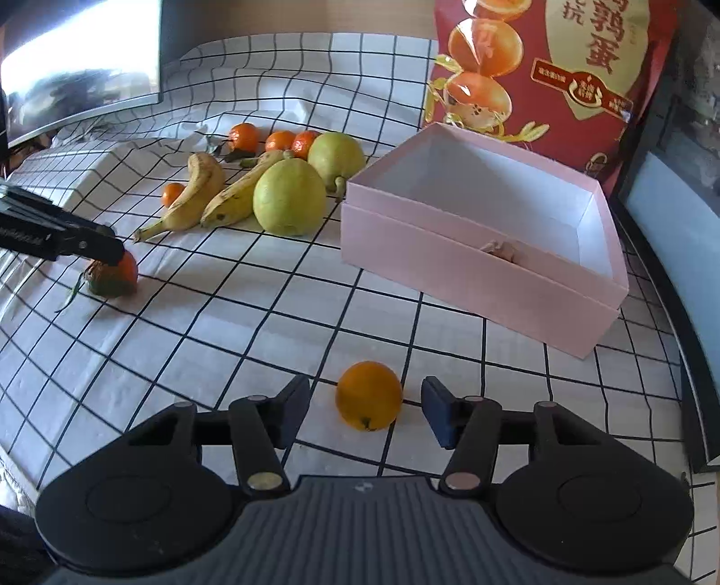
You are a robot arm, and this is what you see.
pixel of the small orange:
(370,396)
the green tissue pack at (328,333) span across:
Green tissue pack not visible
